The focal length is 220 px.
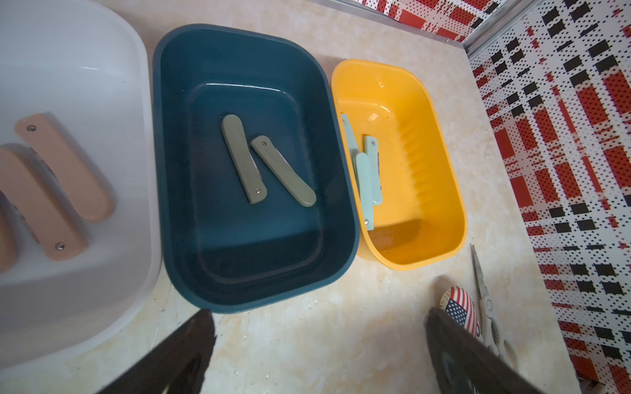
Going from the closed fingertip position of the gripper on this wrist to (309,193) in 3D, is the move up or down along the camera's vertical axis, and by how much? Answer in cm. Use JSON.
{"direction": "up", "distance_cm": 5.1}

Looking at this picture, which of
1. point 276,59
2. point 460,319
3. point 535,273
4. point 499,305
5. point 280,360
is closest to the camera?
point 280,360

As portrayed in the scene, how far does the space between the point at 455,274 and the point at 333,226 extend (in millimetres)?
232

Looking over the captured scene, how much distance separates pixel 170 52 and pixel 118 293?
0.657ft

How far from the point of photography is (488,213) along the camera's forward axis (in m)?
0.414

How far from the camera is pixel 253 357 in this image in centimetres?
21.6

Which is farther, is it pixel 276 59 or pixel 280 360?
pixel 276 59

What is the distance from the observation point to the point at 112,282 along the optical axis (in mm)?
187

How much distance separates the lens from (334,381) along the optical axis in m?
0.238

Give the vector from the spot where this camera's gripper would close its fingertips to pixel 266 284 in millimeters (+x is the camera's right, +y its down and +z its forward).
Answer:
(-52, 34, 126)

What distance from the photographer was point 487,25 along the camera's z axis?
0.535 metres

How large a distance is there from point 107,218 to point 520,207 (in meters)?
0.739

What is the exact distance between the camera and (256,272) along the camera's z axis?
232 millimetres

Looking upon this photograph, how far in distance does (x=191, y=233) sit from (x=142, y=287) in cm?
7.3

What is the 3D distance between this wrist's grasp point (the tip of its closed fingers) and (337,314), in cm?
18.3

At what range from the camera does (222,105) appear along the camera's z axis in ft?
0.856

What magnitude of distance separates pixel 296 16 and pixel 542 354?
66.6cm

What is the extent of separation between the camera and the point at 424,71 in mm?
447

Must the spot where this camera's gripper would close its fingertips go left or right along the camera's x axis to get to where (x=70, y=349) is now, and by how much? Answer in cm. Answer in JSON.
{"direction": "left", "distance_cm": 14.3}

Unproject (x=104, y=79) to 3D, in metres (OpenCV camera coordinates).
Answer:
(-0.211, -0.106, 0.217)

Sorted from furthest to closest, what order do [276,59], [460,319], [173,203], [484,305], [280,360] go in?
[484,305], [460,319], [276,59], [280,360], [173,203]

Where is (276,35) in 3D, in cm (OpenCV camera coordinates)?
(-6.2, -21.8, 32.5)

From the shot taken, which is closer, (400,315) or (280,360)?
(280,360)

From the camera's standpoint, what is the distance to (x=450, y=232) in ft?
0.970

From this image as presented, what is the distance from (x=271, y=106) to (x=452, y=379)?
0.287 metres

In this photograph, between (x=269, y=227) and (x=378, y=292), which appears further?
(x=378, y=292)

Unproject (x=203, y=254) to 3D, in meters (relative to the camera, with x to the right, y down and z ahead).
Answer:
(-0.113, 0.056, 0.217)
